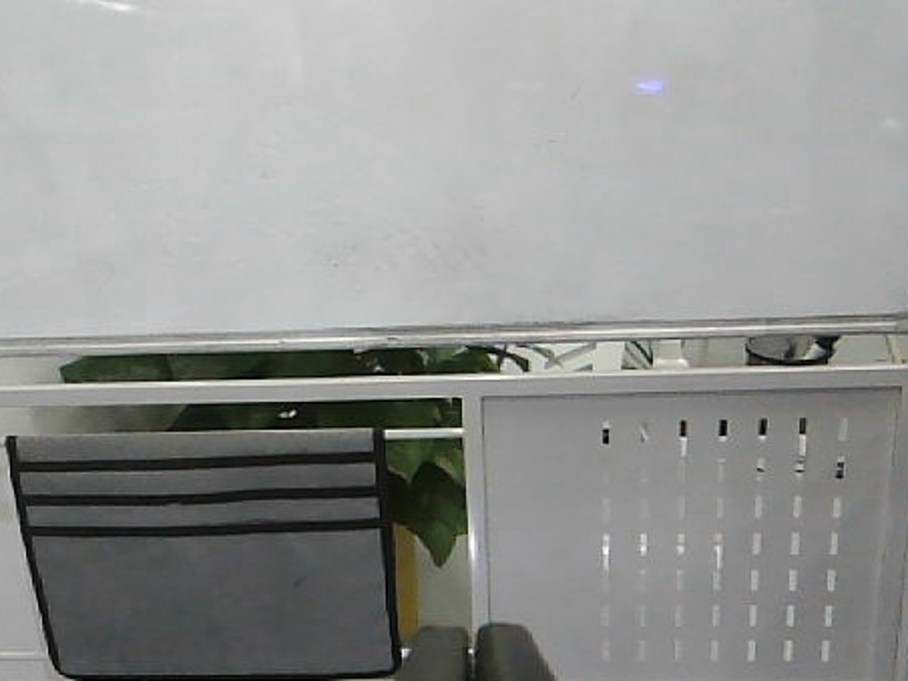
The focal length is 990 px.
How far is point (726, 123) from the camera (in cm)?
91.0
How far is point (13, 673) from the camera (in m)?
1.463
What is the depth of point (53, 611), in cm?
111.3
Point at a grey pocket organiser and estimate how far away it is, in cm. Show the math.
Pixel: (193, 553)
Endpoints: (29, 560), (391, 551)
Apparent size = √((391 - 29)² + (560 - 551)²) = 362 px
Real size ≈ 39.7 cm
Depth = focal length · real size / apparent size = 990 · 39.7 / 362 = 108.6 cm
